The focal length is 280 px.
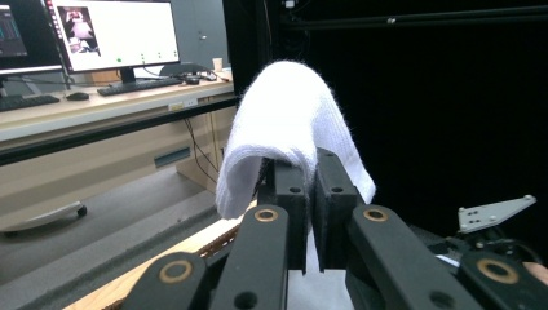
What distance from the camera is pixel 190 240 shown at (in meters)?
0.594

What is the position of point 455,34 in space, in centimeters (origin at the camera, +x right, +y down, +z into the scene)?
(64.4, -43.1, 98.9)

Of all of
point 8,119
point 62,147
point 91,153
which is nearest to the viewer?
point 62,147

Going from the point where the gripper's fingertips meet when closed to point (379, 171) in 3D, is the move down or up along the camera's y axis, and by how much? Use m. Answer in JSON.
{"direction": "down", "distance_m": 0.072}

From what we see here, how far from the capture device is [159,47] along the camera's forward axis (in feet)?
5.765

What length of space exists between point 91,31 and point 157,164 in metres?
0.791

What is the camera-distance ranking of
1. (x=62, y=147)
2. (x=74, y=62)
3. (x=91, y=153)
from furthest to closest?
(x=74, y=62), (x=91, y=153), (x=62, y=147)

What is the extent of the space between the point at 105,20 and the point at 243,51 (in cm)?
79.3

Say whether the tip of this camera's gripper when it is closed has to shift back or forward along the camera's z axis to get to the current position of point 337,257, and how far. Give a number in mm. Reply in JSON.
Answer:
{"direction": "back", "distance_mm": 30}

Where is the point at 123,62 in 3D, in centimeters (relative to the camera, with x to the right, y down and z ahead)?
(-88.8, -54.5, 163.9)

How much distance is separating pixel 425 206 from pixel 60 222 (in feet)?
6.798

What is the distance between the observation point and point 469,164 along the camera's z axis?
3.563ft

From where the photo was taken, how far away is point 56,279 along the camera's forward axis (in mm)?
1313

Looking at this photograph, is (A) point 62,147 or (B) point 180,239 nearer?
(A) point 62,147

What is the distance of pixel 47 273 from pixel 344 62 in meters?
1.764

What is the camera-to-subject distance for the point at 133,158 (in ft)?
4.788

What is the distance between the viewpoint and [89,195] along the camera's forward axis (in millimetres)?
1355

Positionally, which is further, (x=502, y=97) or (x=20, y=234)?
(x=20, y=234)

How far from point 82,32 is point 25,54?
0.906 feet

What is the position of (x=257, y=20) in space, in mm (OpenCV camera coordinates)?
(-81, -660, 1362)

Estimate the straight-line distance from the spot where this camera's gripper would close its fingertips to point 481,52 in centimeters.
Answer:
115.0

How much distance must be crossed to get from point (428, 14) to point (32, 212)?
5.850 feet

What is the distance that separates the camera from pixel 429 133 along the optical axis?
3.816 ft

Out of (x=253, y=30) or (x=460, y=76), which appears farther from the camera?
(x=253, y=30)

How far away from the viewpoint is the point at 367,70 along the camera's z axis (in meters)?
1.275

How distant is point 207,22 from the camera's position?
413.7 centimetres

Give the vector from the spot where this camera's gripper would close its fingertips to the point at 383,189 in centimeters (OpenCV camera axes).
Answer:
(54.1, 16.5, 130.6)
